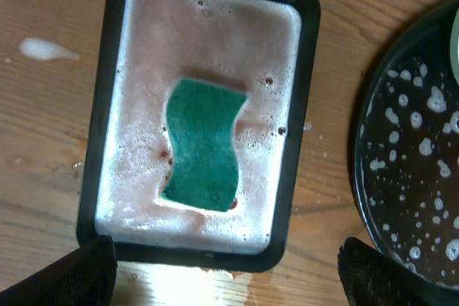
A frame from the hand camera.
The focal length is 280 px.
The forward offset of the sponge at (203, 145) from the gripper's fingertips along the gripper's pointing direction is 0.160 meters.
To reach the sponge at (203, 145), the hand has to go left.
